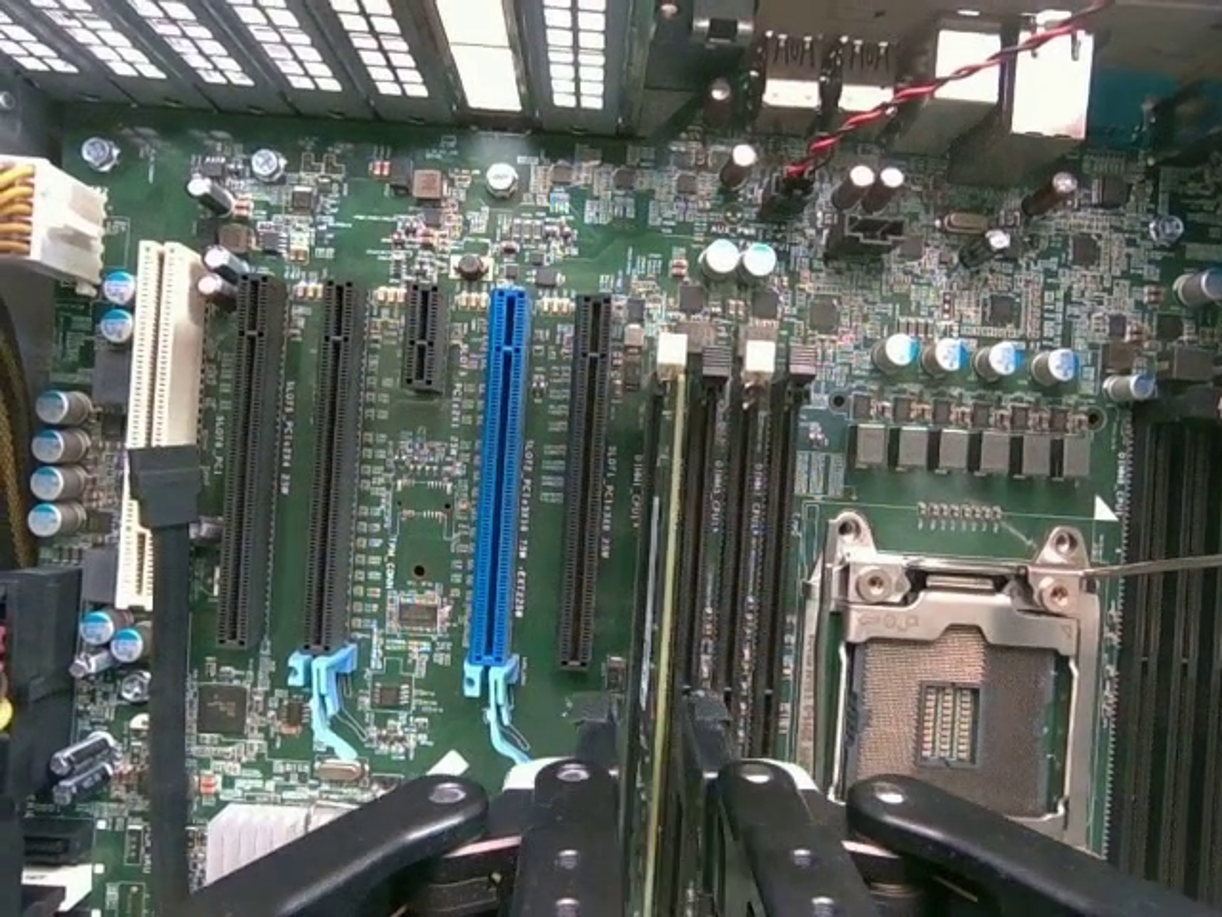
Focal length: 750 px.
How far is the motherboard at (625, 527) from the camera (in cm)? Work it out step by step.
True size ≈ 26.9 cm
Endpoints: (39, 509), (1123, 544)
Size in the image = √((1123 - 39)² + (544 - 509)²) = 1085 px
Depth = focal length × true size / size in the image = 750 × 26.9 / 1085 = 18.6 cm
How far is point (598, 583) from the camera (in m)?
0.189
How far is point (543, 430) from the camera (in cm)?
18.9
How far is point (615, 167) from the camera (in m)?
0.190
